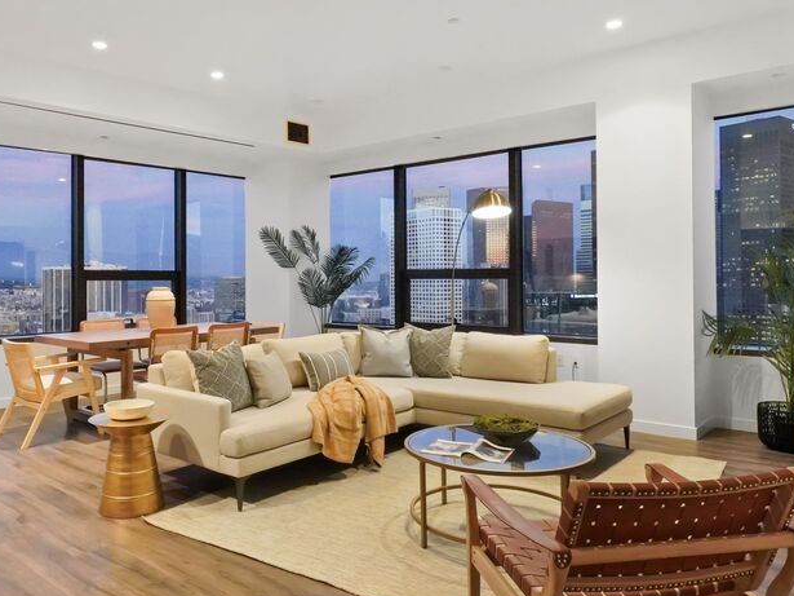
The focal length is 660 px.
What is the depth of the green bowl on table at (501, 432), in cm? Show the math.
Endpoints: (473, 423), (534, 434)
True size ≈ 30.5 cm
Size in pixels = √((534 − 473)² + (434 − 423)²) = 62 px
Depth = focal length × true size / size in pixels = 660 × 30.5 / 62 = 324.7 cm
